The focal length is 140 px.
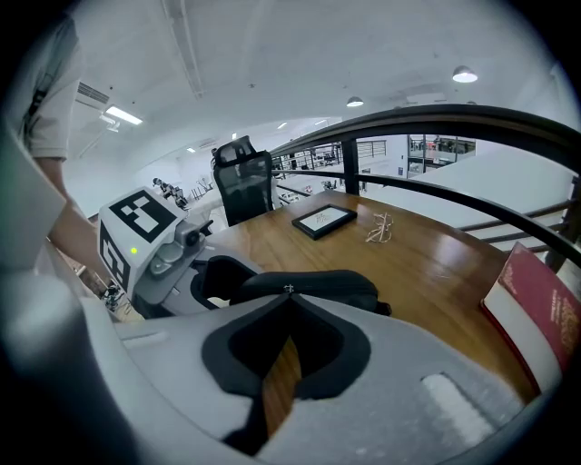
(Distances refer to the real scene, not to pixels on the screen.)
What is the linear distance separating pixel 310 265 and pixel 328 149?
5380mm

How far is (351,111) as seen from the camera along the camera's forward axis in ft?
11.54

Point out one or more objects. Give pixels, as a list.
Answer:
- case [317, 284]

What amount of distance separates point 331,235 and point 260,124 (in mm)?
4799

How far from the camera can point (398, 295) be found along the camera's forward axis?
153 millimetres

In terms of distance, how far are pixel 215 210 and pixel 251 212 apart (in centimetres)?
43.2

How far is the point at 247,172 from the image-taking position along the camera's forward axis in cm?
91.6

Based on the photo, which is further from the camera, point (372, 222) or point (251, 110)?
point (251, 110)

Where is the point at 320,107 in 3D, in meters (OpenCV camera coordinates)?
(0.898, -3.674, 3.287)

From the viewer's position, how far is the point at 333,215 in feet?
1.22

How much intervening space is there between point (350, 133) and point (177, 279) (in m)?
0.64

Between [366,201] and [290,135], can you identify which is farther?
[290,135]

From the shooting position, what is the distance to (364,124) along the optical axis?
14.58 inches

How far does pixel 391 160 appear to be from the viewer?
4390 millimetres

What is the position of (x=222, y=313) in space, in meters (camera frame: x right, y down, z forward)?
(-0.038, 0.047, 0.065)

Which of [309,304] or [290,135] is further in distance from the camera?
[290,135]

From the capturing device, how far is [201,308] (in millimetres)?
97

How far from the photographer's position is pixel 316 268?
0.24m
